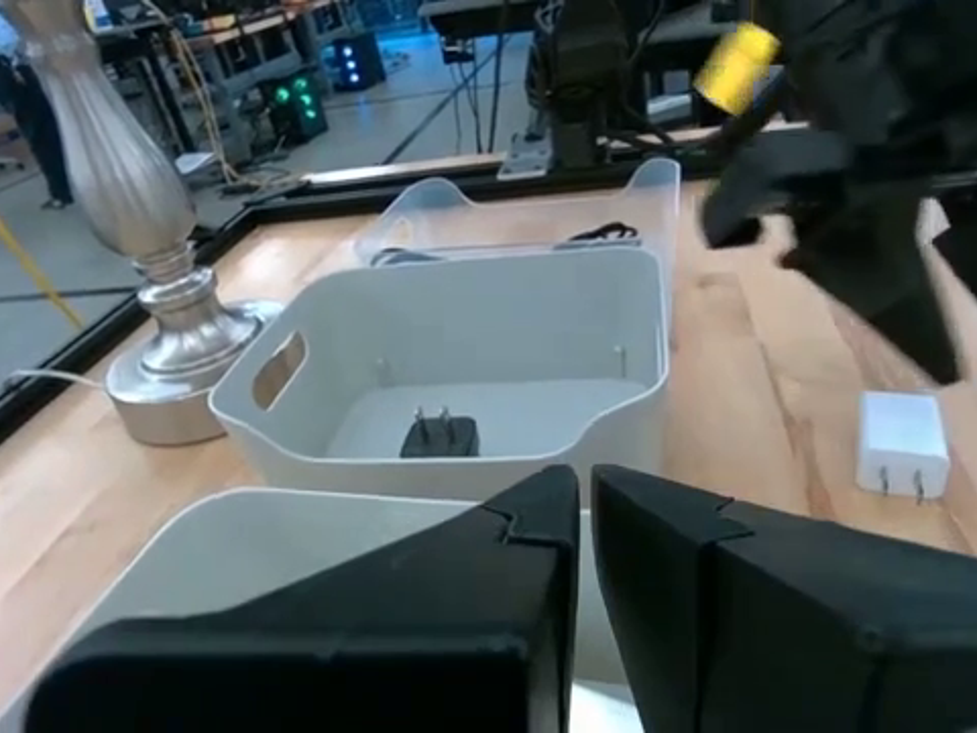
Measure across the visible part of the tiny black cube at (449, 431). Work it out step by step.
Physical span ≈ 3.8 cm
Opposite edges: (406, 431), (477, 431)
Span in pixels = 477 − 406 = 71 px
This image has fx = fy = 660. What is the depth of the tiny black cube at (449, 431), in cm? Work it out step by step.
Depth = focal length × physical span / span in pixels = 660 × 3.8 / 71 = 35.3 cm
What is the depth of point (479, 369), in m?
0.403
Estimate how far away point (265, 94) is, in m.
4.559
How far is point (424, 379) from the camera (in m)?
0.415
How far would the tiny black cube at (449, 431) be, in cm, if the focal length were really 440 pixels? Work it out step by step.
Depth = focal length × physical span / span in pixels = 440 × 3.8 / 71 = 23.5 cm
